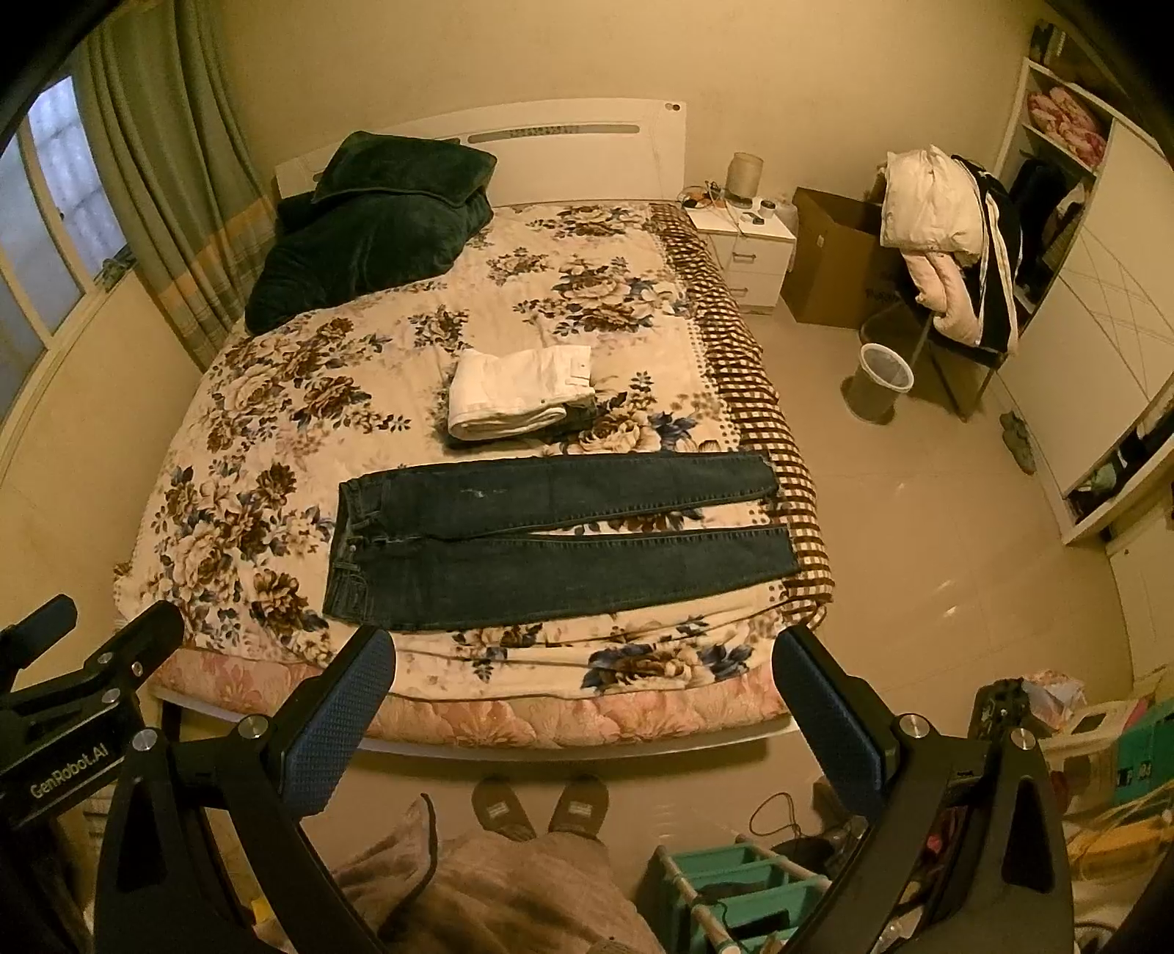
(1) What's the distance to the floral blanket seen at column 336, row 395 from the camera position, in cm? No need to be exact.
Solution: Roughly 104 centimeters.
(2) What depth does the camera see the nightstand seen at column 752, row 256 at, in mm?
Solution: Roughly 1660 millimeters.
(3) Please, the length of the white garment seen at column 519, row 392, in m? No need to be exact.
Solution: Roughly 0.29 meters.
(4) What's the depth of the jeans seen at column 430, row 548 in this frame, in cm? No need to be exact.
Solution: Roughly 82 centimeters.
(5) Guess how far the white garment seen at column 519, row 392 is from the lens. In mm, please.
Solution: Roughly 873 millimeters.
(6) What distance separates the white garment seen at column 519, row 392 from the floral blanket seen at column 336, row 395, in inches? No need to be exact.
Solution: Roughly 22 inches.
